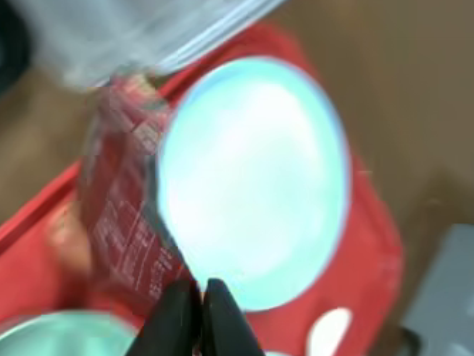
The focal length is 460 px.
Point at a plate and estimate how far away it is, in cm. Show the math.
Position in the image: (252, 161)
Opposite edges: (205, 78), (309, 285)
Span in pixels = √((309 − 205)² + (285 − 78)²) = 232 px
Real span ≈ 18.1 cm
Distance from the camera = focal length × real span / span in pixels = 460 × 18.1 / 232 = 35.9 cm
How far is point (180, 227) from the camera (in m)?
0.32
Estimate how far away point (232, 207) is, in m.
0.34
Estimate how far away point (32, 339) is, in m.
0.25
